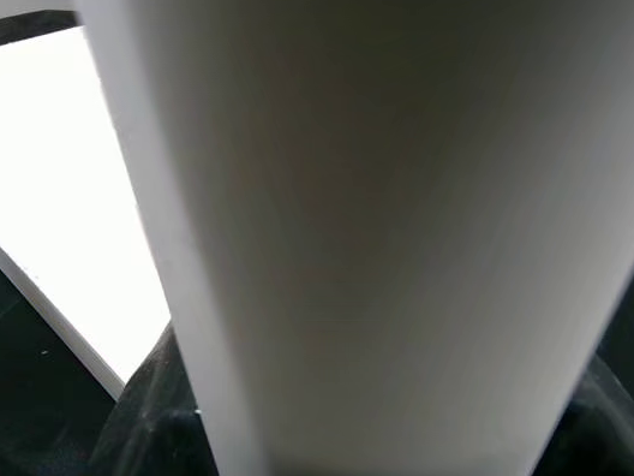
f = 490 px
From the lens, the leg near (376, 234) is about 46 mm away.
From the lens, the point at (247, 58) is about 40 mm away.
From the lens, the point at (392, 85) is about 40 mm away.
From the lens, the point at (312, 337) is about 53 mm away.
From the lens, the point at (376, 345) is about 53 mm away.
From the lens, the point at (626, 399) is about 64 mm away.
